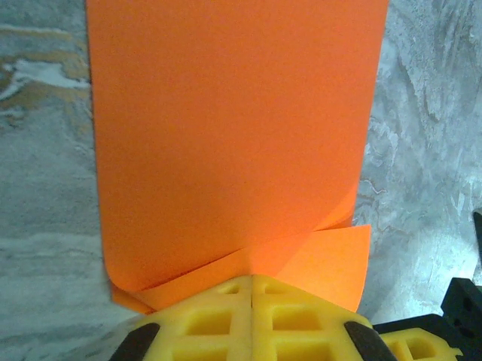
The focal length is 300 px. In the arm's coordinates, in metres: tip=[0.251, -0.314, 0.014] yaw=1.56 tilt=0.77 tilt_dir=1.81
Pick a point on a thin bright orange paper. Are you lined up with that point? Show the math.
Thin bright orange paper: pixel (231, 104)
Going straight down, the gripper lands at: (245, 289)
Error right in the picture ~ -0.005 m
Error up in the picture ~ 0.057 m
Picture right, in the arm's axes = (cos(yaw), sin(yaw)) = (cos(1.56), sin(1.56)) = (0.011, 1.000)
Picture up, in the arm's axes = (-sin(yaw), cos(yaw)) = (-1.000, 0.011)
Move = error right * picture right + error up * picture up = -0.005 * (0.011, 1.000) + 0.057 * (-1.000, 0.011) = (-0.057, -0.004) m
Target = tip + move = (0.251, -0.314) + (-0.057, -0.004) = (0.194, -0.318) m
Distance to move = sqrt((-0.057)**2 + (-0.004)**2) = 0.057 m
Lined up (within 0.02 m)? 0.057 >= 0.02, so no
